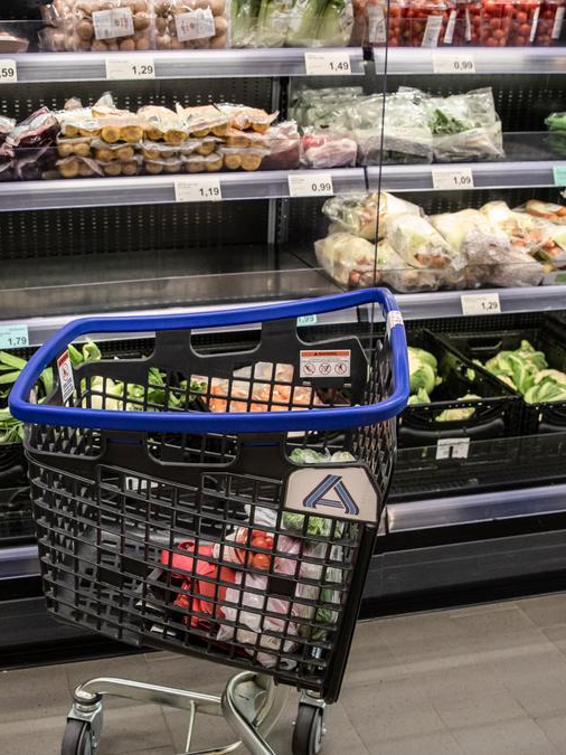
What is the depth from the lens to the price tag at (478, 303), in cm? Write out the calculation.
Edge pixels: (460, 305), (500, 301)
Actual size across the view ≈ 11.6 cm
Apparent size = √((500 - 460)² + (305 - 301)²) = 40 px
Focal length ≈ 1010 px
Distance = focal length · actual size / apparent size = 1010 · 11.6 / 40 = 292.9 cm
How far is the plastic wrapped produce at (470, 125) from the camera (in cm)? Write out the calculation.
Edge pixels: (429, 125), (501, 125)
Actual size across the view ≈ 21.1 cm
Apparent size = 501 - 429 = 72 px
Distance = focal length · actual size / apparent size = 1010 · 21.1 / 72 = 296.0 cm
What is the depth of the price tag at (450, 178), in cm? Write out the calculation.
Edge pixels: (431, 179), (473, 177)
Actual size across the view ≈ 11.8 cm
Apparent size = √((473 - 431)² + (179 - 177)²) = 42 px
Distance = focal length · actual size / apparent size = 1010 · 11.8 / 42 = 283.8 cm
